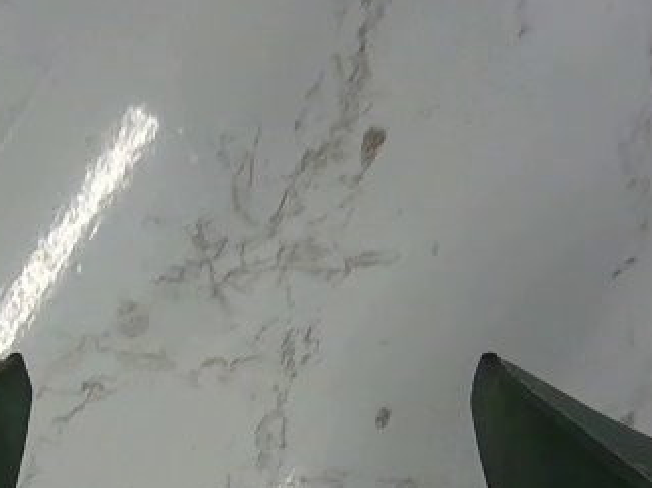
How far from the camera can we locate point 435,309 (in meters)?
0.28

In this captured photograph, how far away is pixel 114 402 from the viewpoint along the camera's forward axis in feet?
0.94

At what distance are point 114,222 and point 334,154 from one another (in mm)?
84

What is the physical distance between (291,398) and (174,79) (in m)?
0.12

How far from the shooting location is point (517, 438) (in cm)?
12.9

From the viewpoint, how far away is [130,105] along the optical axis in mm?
283

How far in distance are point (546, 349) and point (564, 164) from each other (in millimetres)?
63

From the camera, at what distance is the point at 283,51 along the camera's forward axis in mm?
278

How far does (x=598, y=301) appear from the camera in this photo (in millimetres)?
272

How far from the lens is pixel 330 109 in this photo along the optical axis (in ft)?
0.91

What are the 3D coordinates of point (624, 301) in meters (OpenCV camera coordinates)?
(0.099, 0.019, 0.271)

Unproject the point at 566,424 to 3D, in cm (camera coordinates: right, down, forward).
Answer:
(3.3, 2.5, 11.2)

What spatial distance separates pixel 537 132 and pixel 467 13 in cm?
4.7

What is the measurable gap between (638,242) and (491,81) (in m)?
0.07

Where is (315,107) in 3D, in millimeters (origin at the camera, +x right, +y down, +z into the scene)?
(-4, -47, 278)

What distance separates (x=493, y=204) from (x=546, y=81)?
4.4cm

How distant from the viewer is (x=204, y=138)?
0.28 m

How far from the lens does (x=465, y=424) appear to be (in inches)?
10.88
